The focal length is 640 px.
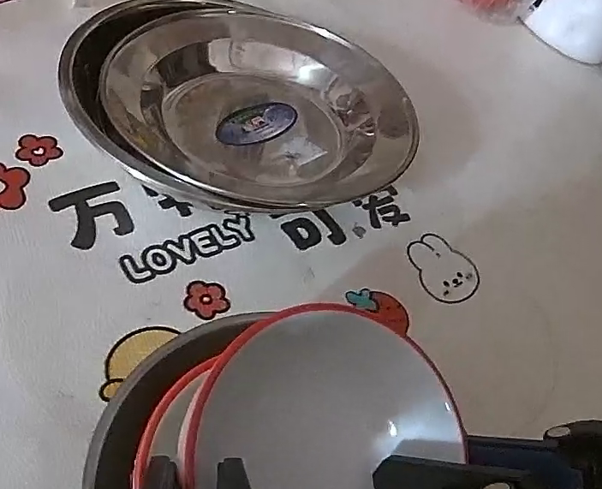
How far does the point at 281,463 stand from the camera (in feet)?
0.55

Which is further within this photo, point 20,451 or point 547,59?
point 547,59

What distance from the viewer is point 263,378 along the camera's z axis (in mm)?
166

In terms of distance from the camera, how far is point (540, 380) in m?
0.30

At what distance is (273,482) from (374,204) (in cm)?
19.8

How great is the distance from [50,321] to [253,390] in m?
0.11

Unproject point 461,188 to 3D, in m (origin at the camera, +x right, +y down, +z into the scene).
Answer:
(0.096, -0.034, 0.374)

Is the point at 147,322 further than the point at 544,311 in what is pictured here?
No

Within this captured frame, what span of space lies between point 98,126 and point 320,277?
0.394 ft

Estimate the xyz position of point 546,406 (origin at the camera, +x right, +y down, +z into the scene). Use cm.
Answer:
(12.4, 7.6, 29.5)

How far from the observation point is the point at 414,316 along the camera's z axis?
0.30 m

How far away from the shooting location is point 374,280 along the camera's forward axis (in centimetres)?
30.4

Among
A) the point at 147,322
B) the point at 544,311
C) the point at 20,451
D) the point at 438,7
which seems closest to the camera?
the point at 20,451

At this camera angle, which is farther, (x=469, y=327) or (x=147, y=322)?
(x=469, y=327)

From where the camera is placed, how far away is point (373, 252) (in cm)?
31.6

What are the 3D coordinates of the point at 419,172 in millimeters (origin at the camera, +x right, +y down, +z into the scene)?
(69, -42, 368)

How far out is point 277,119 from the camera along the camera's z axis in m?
0.34

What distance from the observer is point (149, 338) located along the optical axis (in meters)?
0.24

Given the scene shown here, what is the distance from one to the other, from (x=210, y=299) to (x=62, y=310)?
6.2 centimetres

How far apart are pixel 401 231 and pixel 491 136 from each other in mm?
139

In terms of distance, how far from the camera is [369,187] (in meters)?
0.29

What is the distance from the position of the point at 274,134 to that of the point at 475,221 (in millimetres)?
125

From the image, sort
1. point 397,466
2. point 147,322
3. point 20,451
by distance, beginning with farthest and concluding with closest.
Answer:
point 147,322 → point 20,451 → point 397,466
